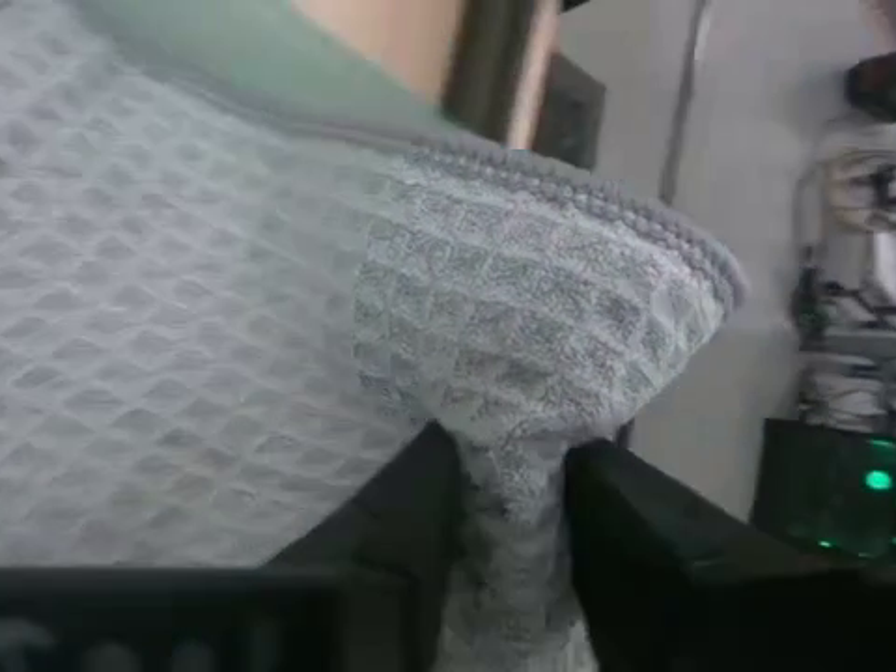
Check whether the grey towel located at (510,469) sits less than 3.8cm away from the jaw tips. Yes
